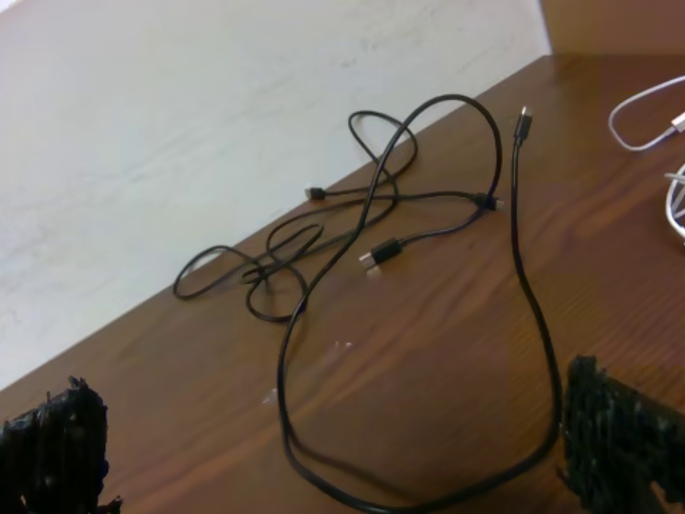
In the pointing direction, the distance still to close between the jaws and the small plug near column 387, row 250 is 32.8 centimetres.
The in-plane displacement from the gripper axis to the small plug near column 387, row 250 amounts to 6.0 centimetres right and 10.6 centimetres down.
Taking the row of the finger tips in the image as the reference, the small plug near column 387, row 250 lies above it.
